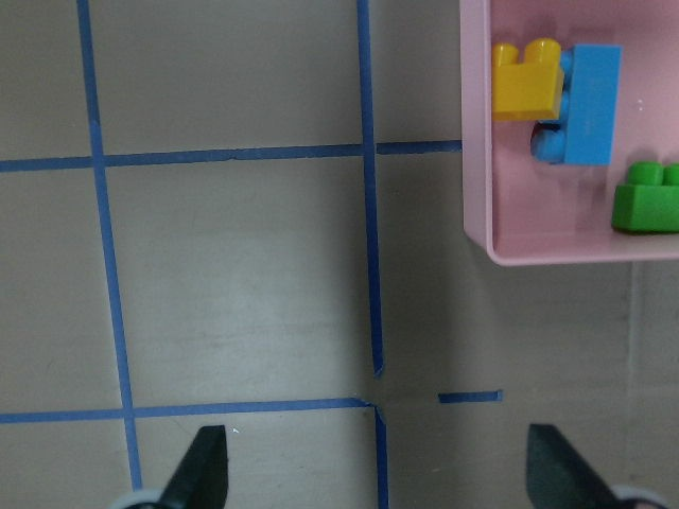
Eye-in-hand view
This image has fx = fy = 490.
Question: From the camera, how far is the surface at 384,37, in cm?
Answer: The surface at 384,37 sits about 42.2 cm away.

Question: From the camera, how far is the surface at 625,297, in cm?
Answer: That's 45.5 cm.

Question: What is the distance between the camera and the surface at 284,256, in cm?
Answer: The camera is 44.9 cm from the surface at 284,256.

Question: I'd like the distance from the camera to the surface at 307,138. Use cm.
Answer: The camera is 43.4 cm from the surface at 307,138.

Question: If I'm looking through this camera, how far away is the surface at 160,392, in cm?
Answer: 46.7 cm.

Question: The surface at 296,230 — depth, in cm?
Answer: It's about 44.6 cm away.

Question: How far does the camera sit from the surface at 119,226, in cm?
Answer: The camera is 44.5 cm from the surface at 119,226.

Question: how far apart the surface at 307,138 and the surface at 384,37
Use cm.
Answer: I'd say 10.8 cm.

